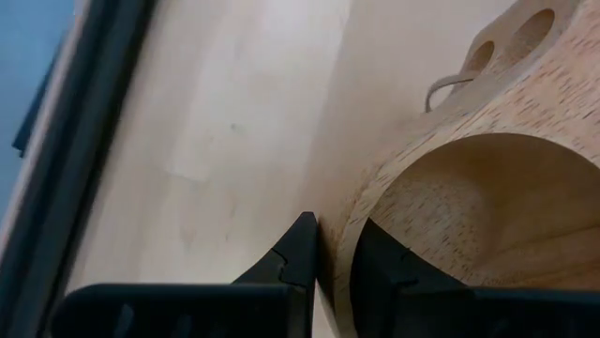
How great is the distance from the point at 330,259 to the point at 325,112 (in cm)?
10.6

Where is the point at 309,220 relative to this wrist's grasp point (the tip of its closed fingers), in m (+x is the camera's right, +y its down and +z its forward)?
(-0.008, -0.004, -0.013)

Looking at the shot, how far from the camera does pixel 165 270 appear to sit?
0.157 meters

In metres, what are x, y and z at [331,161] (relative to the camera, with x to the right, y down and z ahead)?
(0.016, -0.006, 0.169)

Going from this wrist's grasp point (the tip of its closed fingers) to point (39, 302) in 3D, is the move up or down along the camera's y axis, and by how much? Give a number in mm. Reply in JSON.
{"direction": "down", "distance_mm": 43}

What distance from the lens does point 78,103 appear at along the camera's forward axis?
5.62 inches

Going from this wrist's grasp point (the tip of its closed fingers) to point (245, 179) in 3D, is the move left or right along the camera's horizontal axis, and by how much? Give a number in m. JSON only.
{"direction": "left", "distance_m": 0.041}

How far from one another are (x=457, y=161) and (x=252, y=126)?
10.3 centimetres

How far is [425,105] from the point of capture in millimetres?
174

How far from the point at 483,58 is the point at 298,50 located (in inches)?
3.88

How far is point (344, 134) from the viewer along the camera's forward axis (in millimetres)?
171

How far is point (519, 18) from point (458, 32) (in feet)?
0.351

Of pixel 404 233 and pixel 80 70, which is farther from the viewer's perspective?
pixel 80 70

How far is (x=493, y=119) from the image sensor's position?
0.071 metres

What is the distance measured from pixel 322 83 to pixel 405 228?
96 millimetres

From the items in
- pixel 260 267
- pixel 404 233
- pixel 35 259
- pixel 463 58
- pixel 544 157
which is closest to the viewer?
pixel 260 267

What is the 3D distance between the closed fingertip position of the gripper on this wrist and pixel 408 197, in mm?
29

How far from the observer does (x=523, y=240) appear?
105 millimetres

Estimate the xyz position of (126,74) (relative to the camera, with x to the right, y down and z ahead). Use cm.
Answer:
(-9.2, -5.1, 15.6)

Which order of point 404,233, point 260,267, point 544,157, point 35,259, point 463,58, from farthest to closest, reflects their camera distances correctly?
1. point 463,58
2. point 35,259
3. point 404,233
4. point 544,157
5. point 260,267

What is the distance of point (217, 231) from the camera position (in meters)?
0.160

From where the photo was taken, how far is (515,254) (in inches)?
4.18

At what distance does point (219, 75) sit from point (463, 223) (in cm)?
13.6

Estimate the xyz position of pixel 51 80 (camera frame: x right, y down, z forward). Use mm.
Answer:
(-116, -42, 138)

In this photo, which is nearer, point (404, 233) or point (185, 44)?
point (404, 233)

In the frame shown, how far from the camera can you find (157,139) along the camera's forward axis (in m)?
0.158

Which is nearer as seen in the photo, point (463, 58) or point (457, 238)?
point (457, 238)
